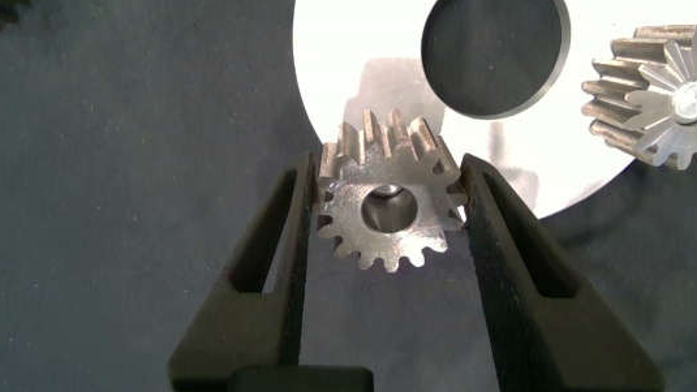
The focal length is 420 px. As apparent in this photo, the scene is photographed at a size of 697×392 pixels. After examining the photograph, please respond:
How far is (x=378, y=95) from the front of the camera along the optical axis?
0.489 ft

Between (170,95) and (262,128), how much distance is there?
3.6 centimetres

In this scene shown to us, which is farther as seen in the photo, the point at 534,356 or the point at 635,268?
the point at 635,268

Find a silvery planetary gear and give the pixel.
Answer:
(357, 201)

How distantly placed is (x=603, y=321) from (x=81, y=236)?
0.622 ft

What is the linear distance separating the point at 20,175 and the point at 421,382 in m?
0.199

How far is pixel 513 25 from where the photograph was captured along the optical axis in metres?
0.145

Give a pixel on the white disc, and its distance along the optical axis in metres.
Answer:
(351, 51), 0.144 metres

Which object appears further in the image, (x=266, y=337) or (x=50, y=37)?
(x=50, y=37)

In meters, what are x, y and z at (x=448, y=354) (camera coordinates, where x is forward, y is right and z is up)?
(0.201, 0.047, -0.075)

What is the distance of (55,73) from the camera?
15.4cm

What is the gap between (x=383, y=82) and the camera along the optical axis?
0.482ft

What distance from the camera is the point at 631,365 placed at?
0.066 meters

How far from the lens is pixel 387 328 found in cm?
19.6

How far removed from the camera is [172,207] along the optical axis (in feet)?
0.570

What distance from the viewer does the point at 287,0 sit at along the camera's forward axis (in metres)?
0.144

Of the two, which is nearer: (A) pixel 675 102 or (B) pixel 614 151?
(A) pixel 675 102

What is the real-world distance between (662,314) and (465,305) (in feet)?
0.294

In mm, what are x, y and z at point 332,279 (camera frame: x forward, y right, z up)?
(186, -7, -36)
